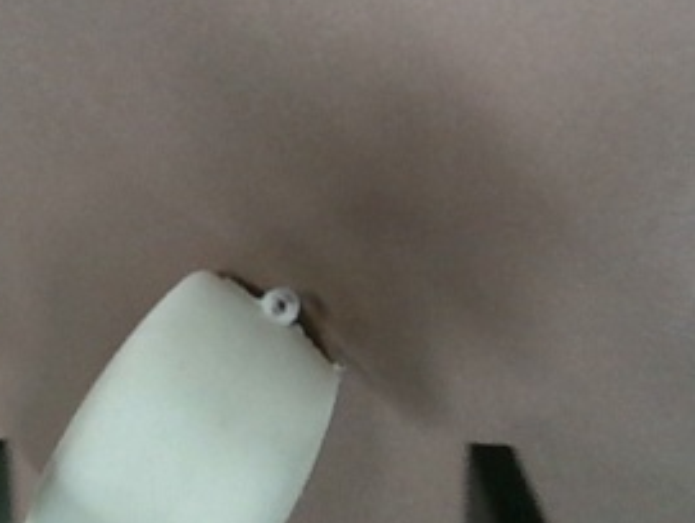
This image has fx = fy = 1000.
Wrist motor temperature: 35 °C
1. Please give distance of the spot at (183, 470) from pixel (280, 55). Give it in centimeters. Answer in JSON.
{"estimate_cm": 6.8}
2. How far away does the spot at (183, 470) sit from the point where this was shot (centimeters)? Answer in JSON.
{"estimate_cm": 15.0}
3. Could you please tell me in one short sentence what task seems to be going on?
The robot seems to be approaching a pale, rounded object, perhaps to pick it up.
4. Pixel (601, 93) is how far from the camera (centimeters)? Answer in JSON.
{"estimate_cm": 15.9}
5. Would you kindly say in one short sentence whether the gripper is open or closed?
The gripper appears to be open, with its dark fingertips well apart.
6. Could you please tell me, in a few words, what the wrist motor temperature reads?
35 °C
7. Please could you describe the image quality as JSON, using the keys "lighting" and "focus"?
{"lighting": "dim, with a soft shadow", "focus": "somewhat soft"}
